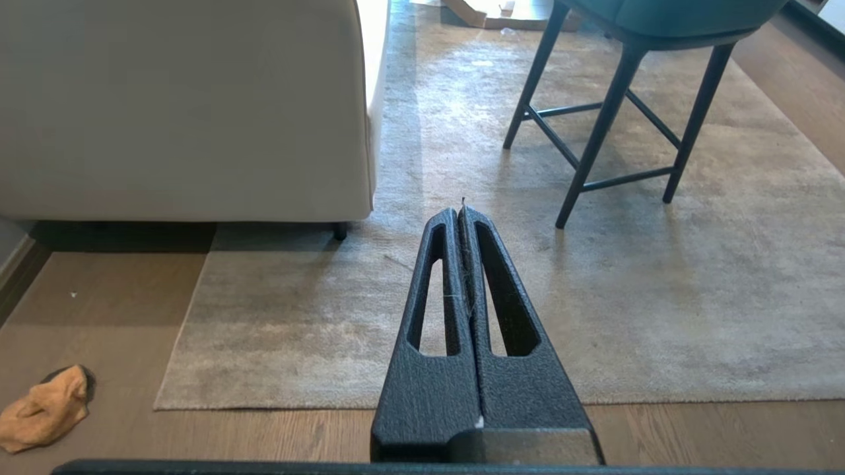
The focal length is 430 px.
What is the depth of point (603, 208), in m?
1.266
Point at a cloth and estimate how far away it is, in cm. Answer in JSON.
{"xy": [43, 410], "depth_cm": 82.2}
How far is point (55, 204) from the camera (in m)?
0.935
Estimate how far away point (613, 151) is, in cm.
143.1
